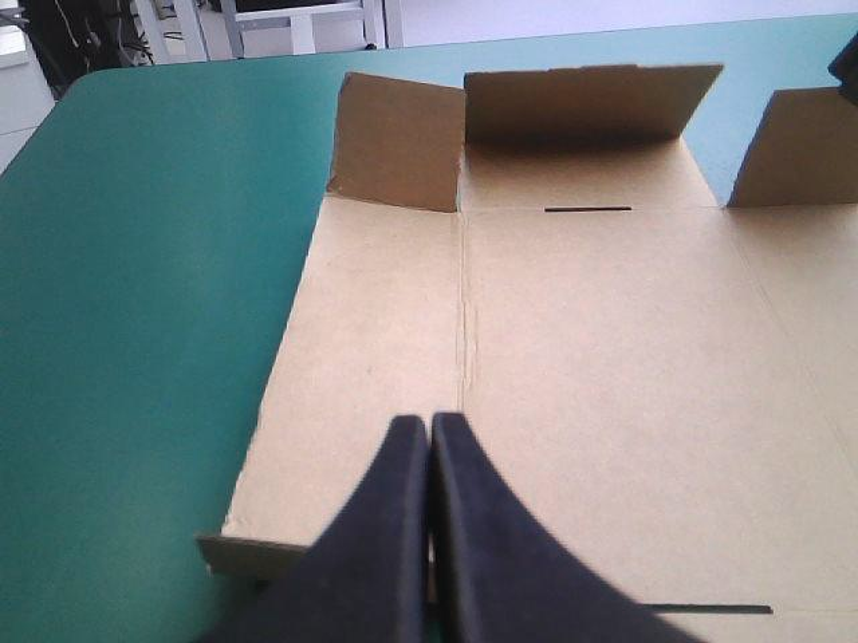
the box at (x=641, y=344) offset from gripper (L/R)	12.2 cm right
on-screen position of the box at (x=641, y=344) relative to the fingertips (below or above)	above
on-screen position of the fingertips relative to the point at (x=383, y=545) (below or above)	above
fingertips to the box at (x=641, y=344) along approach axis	23.4 cm
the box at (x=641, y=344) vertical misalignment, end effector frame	8.9 cm down
